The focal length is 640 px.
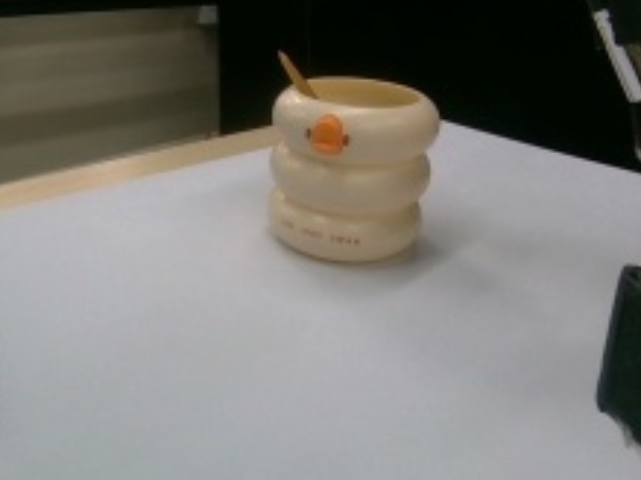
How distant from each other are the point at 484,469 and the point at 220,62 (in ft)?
4.506

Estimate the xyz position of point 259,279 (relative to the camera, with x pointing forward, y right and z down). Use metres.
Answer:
(0.377, -0.038, 0.024)

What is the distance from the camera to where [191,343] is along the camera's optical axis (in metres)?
0.312

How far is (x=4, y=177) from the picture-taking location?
4.971 feet

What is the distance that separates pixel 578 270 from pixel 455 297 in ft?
0.320

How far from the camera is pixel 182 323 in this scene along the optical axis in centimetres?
32.9

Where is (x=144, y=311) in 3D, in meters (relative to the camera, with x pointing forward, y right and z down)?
(0.334, -0.095, 0.039)

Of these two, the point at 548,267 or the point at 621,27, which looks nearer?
the point at 621,27

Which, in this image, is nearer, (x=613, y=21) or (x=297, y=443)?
(x=297, y=443)

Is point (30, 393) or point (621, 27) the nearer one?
point (30, 393)

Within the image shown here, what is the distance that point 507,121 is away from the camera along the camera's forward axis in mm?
1222

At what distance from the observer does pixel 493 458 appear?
26.8 centimetres

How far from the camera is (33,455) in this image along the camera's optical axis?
23.4cm

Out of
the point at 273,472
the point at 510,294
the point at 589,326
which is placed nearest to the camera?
the point at 273,472

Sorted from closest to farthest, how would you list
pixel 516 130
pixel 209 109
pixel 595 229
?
pixel 595 229
pixel 516 130
pixel 209 109

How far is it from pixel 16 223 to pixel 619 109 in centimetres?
95.0

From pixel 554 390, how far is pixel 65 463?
222 mm

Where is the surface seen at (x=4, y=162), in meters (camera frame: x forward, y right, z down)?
(1.502, -0.793, -0.195)

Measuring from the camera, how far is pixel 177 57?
1801 mm

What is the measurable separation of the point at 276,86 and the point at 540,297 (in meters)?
1.289

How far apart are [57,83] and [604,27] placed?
4.929 ft

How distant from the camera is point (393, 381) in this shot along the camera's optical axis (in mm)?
304

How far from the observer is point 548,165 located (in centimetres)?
62.4
